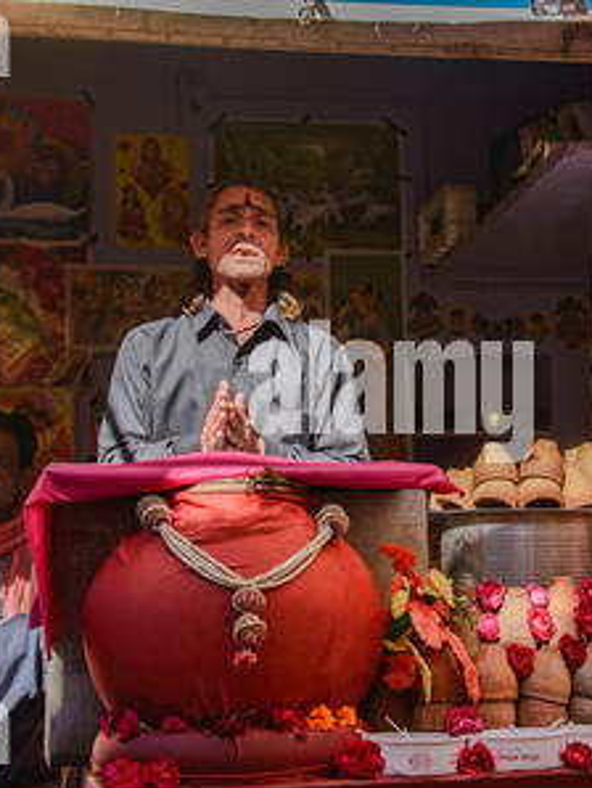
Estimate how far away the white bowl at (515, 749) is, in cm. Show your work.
Endpoints: (473, 739), (568, 733)
True size ~ 22.8 cm
Size in pixels = sqrt((568 - 473)**2 + (739 - 733)**2) = 95 px
Focal length ~ 1370 px
Distance = focal length * true size / size in pixels = 1370 * 22.8 / 95 = 328.8 cm
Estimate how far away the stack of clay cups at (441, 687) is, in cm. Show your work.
Endpoints: (447, 651), (419, 732)
True size ~ 21.3 cm
Size in pixels = sqrt((447 - 419)**2 + (732 - 651)**2) = 86 px
Distance = focal length * true size / size in pixels = 1370 * 21.3 / 86 = 339.3 cm
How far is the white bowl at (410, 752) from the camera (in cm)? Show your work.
Endpoints: (372, 740), (463, 740)
True size ~ 21.5 cm
Size in pixels = 463 - 372 = 91 px
Distance = focal length * true size / size in pixels = 1370 * 21.5 / 91 = 323.7 cm
